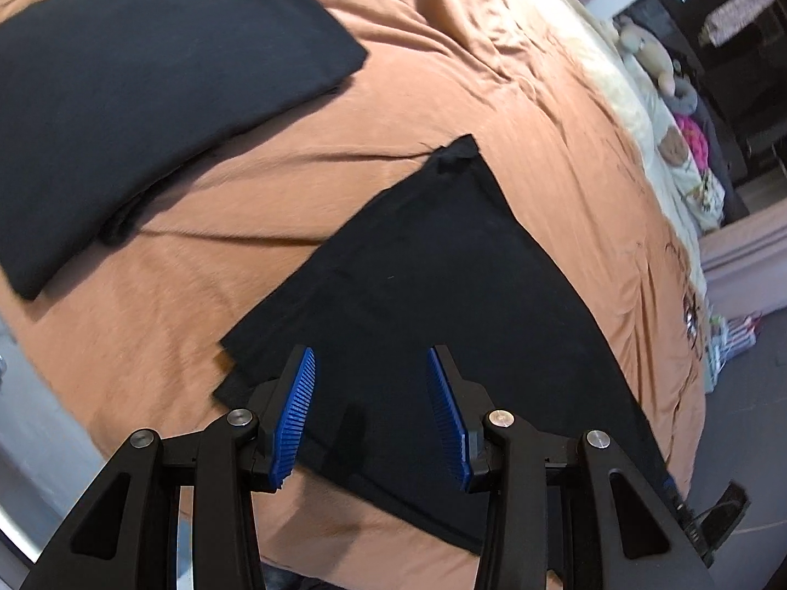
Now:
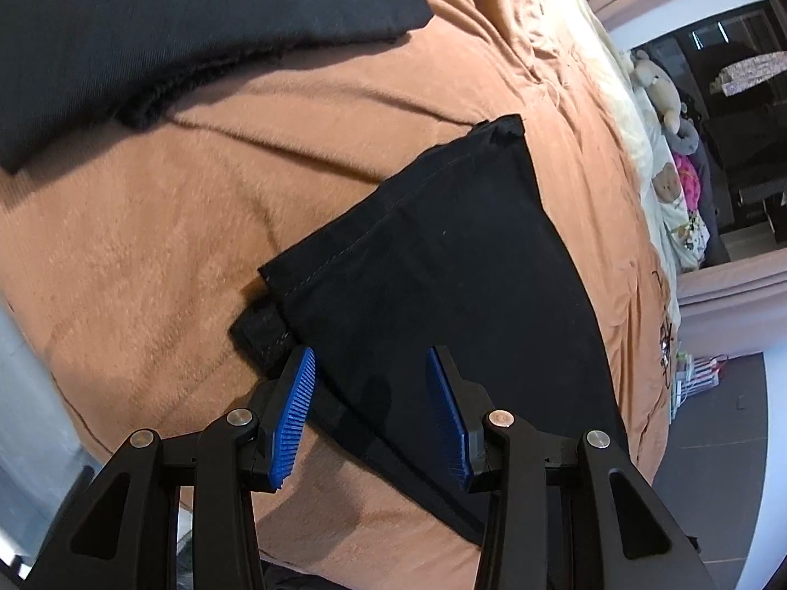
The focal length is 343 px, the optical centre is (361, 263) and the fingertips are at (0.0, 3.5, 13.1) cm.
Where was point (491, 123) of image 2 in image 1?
[443, 150]
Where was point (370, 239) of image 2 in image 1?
[306, 303]
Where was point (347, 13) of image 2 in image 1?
[274, 86]
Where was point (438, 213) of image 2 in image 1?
[384, 261]
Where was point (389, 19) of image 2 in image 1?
[320, 76]
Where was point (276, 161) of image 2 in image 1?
[228, 249]
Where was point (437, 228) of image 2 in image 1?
[382, 275]
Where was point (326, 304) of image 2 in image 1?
[275, 365]
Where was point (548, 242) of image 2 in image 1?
[524, 252]
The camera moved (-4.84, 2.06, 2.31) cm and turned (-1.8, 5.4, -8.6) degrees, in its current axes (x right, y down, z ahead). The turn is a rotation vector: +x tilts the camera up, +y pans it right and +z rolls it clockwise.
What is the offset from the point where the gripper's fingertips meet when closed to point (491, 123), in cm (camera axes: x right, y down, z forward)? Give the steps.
Same point in image 1: (443, 150)
Lens distortion: too large to triangulate
Depth: about 22.2 cm
Right of the camera: about 9.5 cm
Down from the camera: about -10.2 cm
Offset = (right, down, depth) - fingertips = (9.5, -10.2, 22.2) - (0.0, 3.5, 13.1) = (9.5, -13.7, 9.1) cm
Is that point where the fingertips would close? no
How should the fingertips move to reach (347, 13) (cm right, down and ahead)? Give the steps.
Same point in image 1: (274, 86)
Lens distortion: too large to triangulate
Depth: about 16.8 cm
Right of the camera: about -0.8 cm
Down from the camera: about -15.3 cm
Offset = (right, down, depth) - fingertips = (-0.8, -15.3, 16.8) - (0.0, 3.5, 13.1) = (-0.8, -18.8, 3.7) cm
Is that point where the fingertips would close? no
